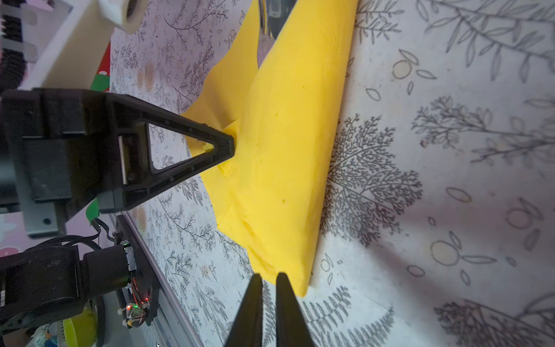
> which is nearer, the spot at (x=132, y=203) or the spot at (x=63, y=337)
Between the spot at (x=132, y=203) and the spot at (x=63, y=337), the one closer to the camera is the spot at (x=132, y=203).
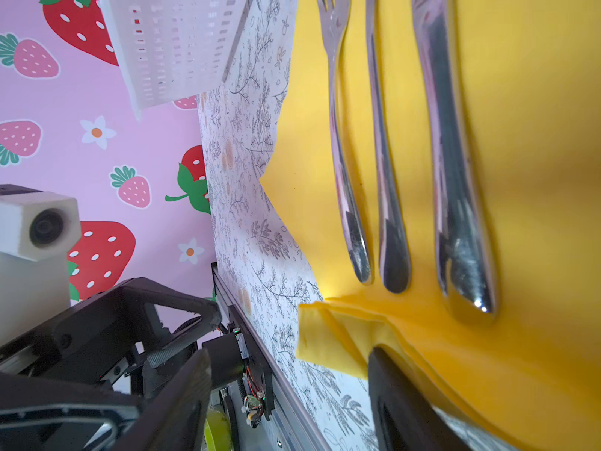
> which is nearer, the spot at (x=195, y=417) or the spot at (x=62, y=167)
Between the spot at (x=195, y=417) and the spot at (x=62, y=167), the one closer to the camera is the spot at (x=195, y=417).
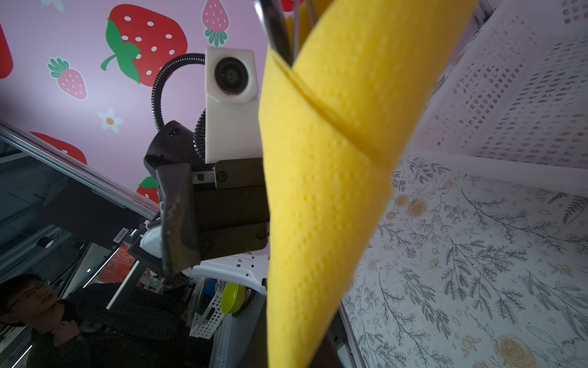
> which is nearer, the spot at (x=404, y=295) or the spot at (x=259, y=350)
Between the spot at (x=404, y=295) and the spot at (x=259, y=350), the one closer to the camera is the spot at (x=259, y=350).
